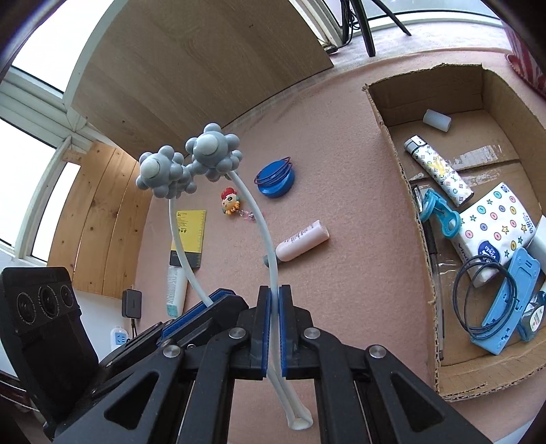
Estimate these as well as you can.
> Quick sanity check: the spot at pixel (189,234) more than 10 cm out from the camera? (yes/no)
yes
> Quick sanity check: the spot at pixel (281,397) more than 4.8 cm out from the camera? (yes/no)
yes
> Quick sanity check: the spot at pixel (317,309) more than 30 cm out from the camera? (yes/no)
no
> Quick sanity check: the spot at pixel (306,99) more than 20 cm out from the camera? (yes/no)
yes
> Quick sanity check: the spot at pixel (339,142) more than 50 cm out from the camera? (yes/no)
no
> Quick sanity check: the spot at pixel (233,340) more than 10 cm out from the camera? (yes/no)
no
